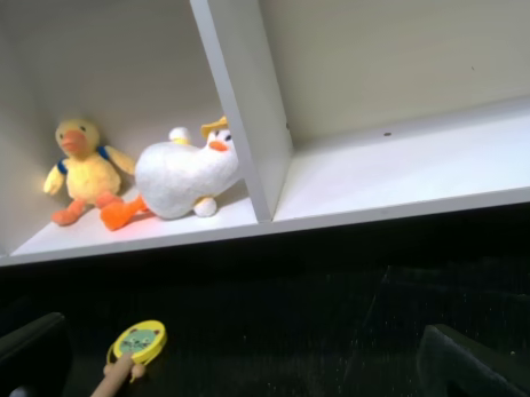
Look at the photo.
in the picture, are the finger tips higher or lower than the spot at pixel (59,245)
In the picture, the finger tips appear lower than the spot at pixel (59,245).
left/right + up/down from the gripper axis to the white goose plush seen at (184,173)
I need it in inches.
To center the white goose plush seen at (184,173) on the tool axis, the gripper moves 2.6 inches left and 2.5 inches down.
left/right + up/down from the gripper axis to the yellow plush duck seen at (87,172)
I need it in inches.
To center the yellow plush duck seen at (87,172) on the tool axis, the gripper moves 8.1 inches left and 4.1 inches down.
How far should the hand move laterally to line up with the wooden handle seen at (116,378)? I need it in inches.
It's 4.5 inches left.
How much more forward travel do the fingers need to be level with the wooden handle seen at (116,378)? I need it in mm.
The wooden handle seen at (116,378) is 133 millimeters ahead.
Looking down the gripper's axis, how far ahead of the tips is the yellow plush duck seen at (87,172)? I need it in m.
0.349 meters along the approach axis.
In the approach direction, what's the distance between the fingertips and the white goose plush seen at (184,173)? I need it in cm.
25.0 centimeters.
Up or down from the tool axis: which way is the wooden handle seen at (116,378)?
In the gripper's frame, the vertical direction toward the wooden handle seen at (116,378) is down.
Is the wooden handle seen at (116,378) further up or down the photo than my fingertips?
In the photo, the wooden handle seen at (116,378) appears further down.
